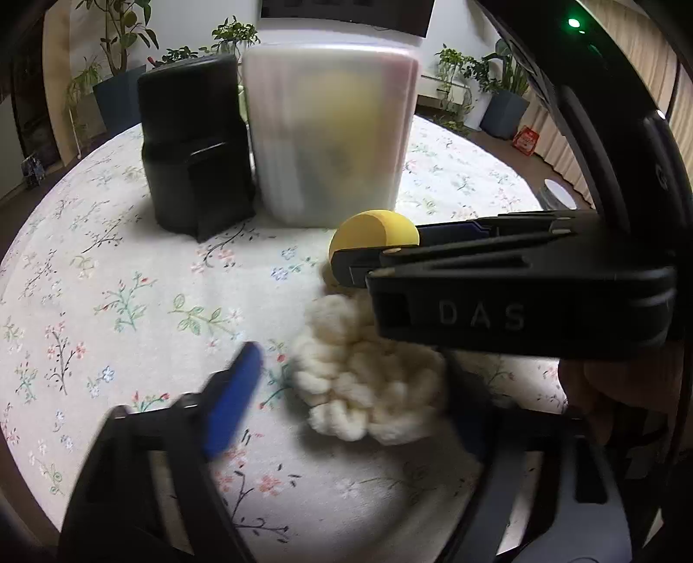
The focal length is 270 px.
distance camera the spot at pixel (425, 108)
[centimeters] Around 197.0 centimeters.
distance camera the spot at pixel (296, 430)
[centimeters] Around 10.0 centimeters.
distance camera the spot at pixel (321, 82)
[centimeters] Around 10.8 centimeters.
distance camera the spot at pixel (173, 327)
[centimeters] Around 11.9 centimeters.
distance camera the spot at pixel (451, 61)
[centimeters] Around 150.0 centimeters.
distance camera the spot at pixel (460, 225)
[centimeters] Around 14.1 centimeters.
